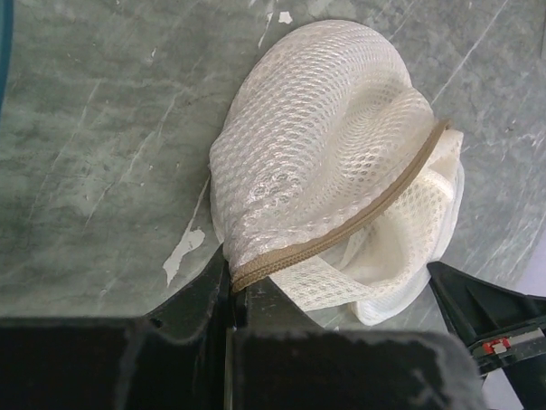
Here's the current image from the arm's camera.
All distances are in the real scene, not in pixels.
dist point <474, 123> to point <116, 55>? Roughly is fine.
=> 32 cm
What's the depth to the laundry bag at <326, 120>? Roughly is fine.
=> 19 cm
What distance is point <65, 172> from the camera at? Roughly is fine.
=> 16 cm
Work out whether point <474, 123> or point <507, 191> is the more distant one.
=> point <507, 191>
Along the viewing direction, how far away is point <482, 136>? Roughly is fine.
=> 38 cm
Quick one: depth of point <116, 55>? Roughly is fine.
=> 16 cm
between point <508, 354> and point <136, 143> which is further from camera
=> point <508, 354>
